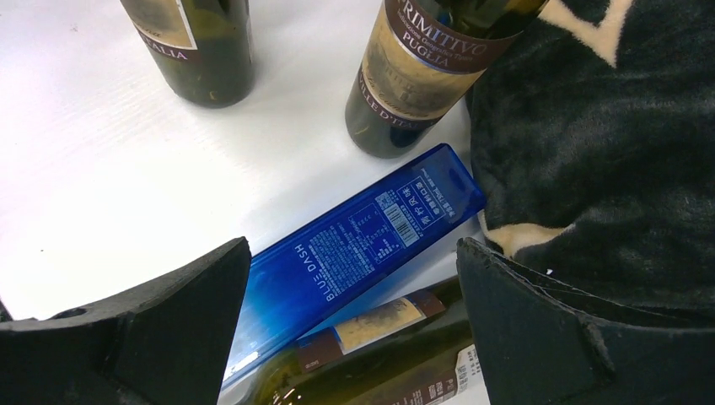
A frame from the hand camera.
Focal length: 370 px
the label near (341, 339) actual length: 10 cm
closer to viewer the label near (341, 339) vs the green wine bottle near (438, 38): the green wine bottle
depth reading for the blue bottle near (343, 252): 24 cm
